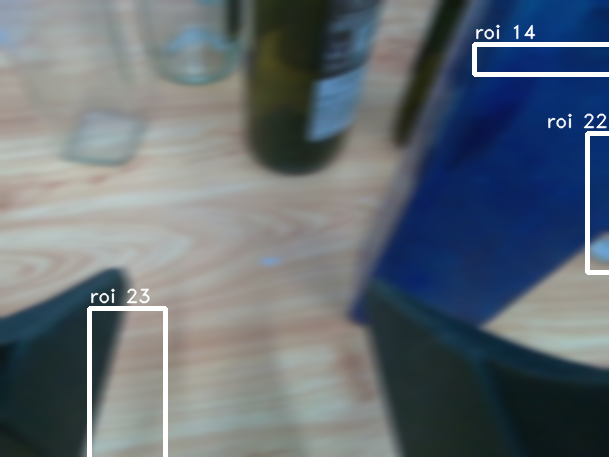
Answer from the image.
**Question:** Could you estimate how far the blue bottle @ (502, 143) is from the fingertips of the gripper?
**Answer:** 9.1 cm.

